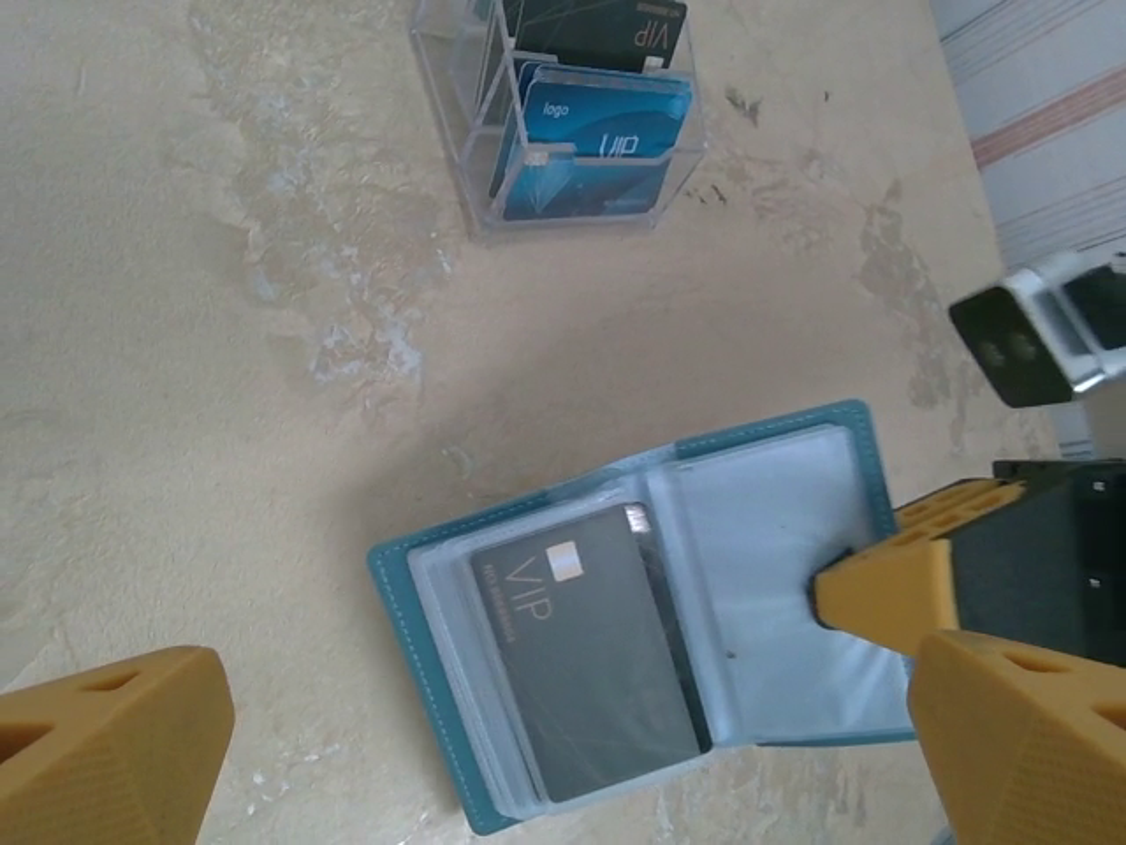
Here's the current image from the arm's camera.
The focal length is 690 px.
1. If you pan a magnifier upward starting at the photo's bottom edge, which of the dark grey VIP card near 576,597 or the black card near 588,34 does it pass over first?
The dark grey VIP card
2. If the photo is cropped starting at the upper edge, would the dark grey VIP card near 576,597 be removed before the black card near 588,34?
No
